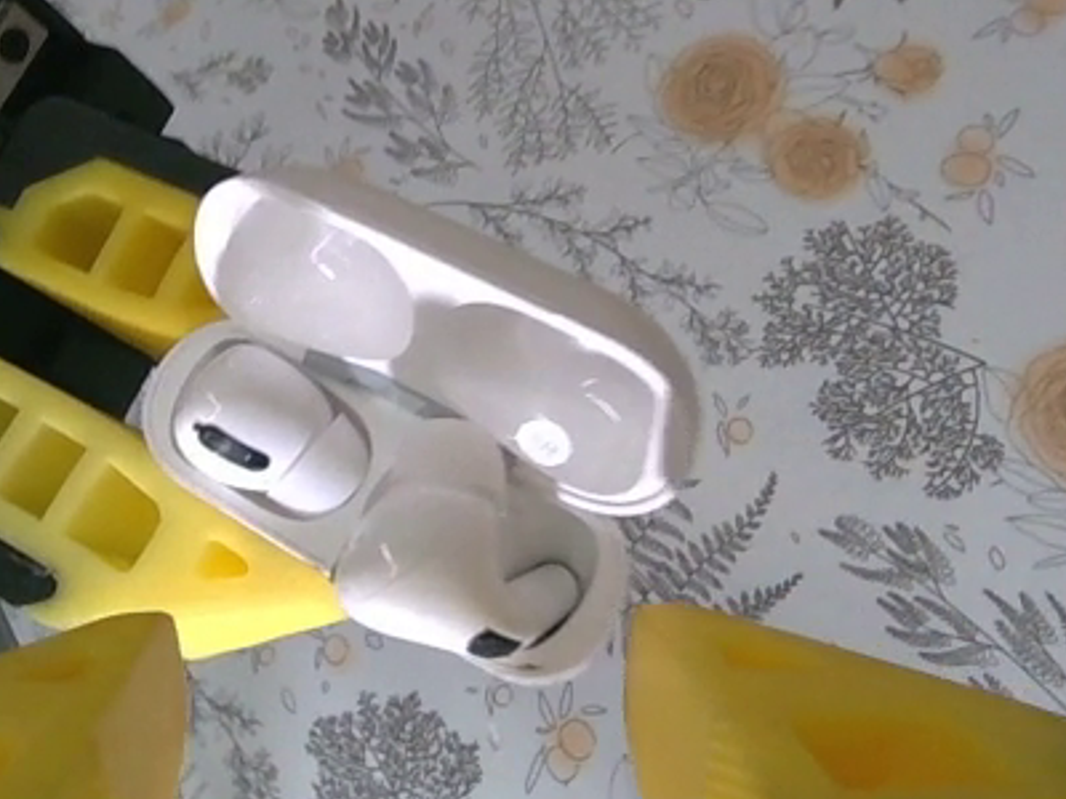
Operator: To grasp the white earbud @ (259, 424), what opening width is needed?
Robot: 15 mm.
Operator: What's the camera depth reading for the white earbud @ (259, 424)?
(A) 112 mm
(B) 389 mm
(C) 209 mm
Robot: A
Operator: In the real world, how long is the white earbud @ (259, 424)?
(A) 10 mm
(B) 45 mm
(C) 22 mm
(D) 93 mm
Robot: C
